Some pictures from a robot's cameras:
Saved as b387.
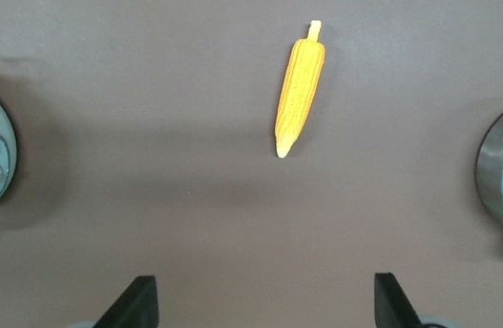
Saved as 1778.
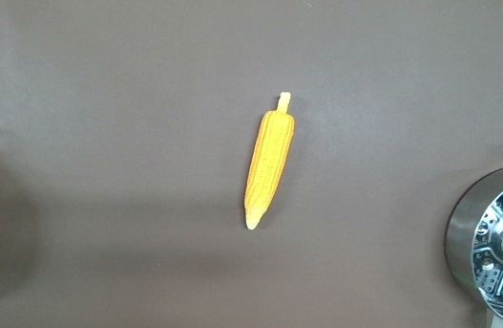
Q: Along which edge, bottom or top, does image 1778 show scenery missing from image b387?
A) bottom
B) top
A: B
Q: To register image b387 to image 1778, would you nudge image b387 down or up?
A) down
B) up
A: A
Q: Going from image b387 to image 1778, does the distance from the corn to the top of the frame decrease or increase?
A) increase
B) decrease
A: A
